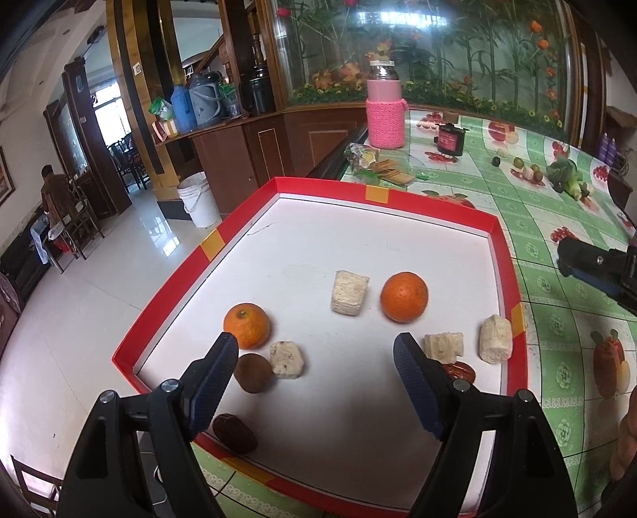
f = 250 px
**Question:** Camera distance of the pale block at pixel (x=349, y=292)? Tell me briefly.
**Answer:** 5.9 inches.

**Question:** distance camera the pale chunk at pixel (x=286, y=360)
Tell me briefly.
**Answer:** Around 5.3 inches.

**Question:** Find the depth of the red-rimmed tray at pixel (x=167, y=295). Tell me briefly.
**Answer:** It's about 6.7 inches away.

**Question:** How far is the larger orange at pixel (x=404, y=297) from the pale chunk at pixel (x=286, y=360)? Tell me briefly.
**Answer:** I'd say 3.1 inches.

**Question:** Identify whichever of the dark date at pixel (x=234, y=432) and the small orange at pixel (x=247, y=325) lies farther from the camera. Tell me briefly.
**Answer:** The small orange.

**Question:** Estimate the distance between the camera and point (x=313, y=422). Tell me briefly.
**Answer:** Maybe 4.7 inches.

**Question:** What depth would a depth sensor at the camera report for the brown round fruit at pixel (x=253, y=373)? Tell me briefly.
**Answer:** About 4.9 inches from the camera.

